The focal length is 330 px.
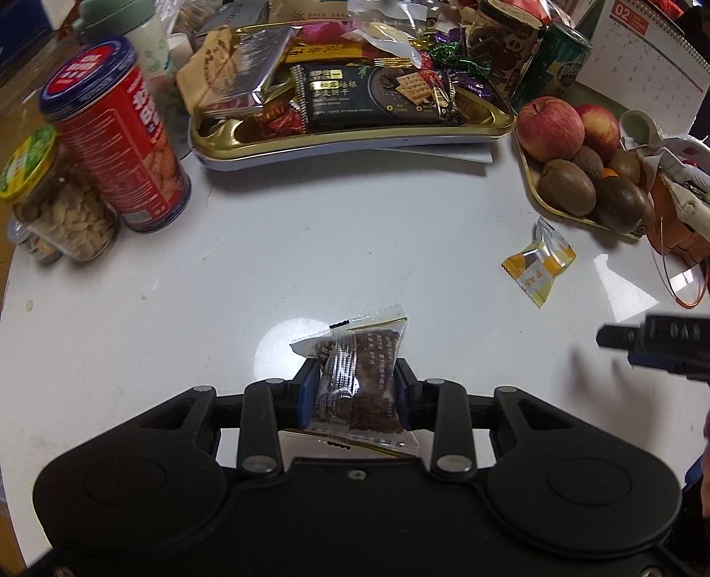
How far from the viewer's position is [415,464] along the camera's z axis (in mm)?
61

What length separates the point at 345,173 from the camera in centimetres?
28.8

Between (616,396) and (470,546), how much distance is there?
31.0 cm

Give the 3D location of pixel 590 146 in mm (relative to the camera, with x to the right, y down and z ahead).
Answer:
(272, -166, 289)

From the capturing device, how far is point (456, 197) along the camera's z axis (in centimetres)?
29.0

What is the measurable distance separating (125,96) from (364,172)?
21.2 centimetres

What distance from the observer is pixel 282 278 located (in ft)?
0.809

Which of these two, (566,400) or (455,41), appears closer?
(566,400)

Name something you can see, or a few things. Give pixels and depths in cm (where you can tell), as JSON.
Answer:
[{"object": "clear-wrapped brown snack", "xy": [360, 377]}, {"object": "black cracker packet", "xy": [376, 100], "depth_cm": 23.0}, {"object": "white table", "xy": [310, 249], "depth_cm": 25.8}, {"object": "red biscuit tin", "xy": [120, 137], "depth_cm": 15.7}, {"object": "gold tray", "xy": [355, 137], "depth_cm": 24.1}]

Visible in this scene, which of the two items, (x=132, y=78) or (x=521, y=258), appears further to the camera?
(x=521, y=258)

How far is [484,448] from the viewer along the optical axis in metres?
0.207

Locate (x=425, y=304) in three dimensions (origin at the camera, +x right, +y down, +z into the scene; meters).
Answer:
(0.052, 0.012, 0.250)

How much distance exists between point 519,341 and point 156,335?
289 mm

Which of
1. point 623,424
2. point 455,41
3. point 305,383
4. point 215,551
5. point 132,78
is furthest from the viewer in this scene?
point 455,41

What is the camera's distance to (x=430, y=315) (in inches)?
9.73

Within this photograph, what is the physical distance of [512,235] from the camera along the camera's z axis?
0.282 metres

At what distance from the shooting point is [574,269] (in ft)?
0.910

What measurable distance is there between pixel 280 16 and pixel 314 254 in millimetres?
368
